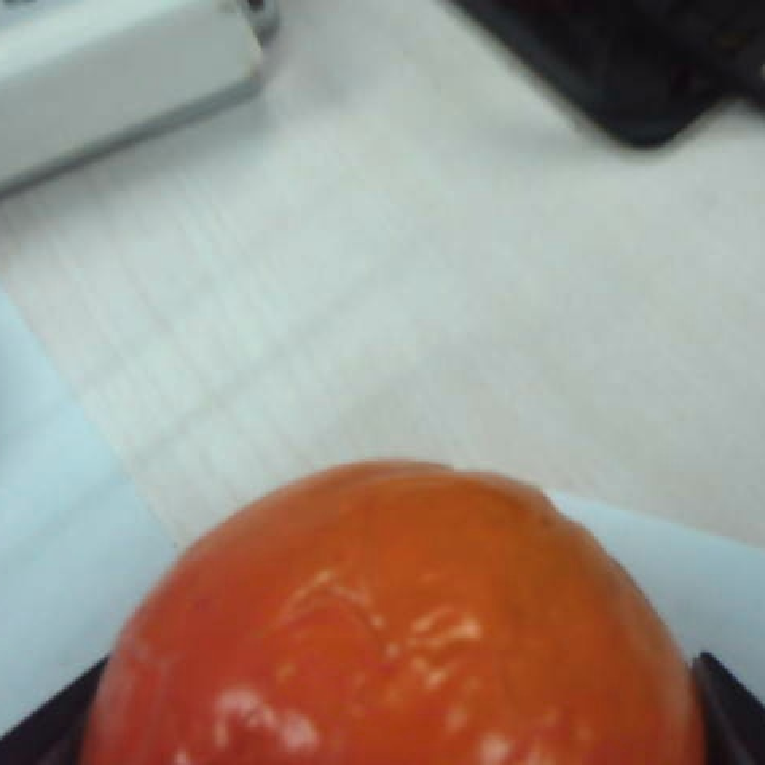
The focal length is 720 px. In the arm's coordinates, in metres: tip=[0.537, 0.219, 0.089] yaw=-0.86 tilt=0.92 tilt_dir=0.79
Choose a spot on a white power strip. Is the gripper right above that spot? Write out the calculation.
White power strip: at (64, 78)
Spot straight below the gripper: (408, 662)
Offset right in the picture ≈ -0.087 m
Offset up in the picture ≈ 0.118 m
Picture right, in the arm's axes = (cos(yaw), sin(yaw)) = (cos(-0.86), sin(-0.86)) = (0.652, -0.758)
Picture up, in the arm's axes = (-sin(yaw), cos(yaw)) = (0.758, 0.652)
Move = offset right · picture right + offset up · picture up = -0.087 · (0.652, -0.758) + 0.118 · (0.758, 0.652) = (0.033, 0.143) m
Target = tip + move = (0.537, 0.219) + (0.033, 0.143) = (0.570, 0.362) m
Distance to move = √(0.033² + 0.143²) = 0.147 m
Lined up (within 0.02 m)? 0.147 ≥ 0.02, so no
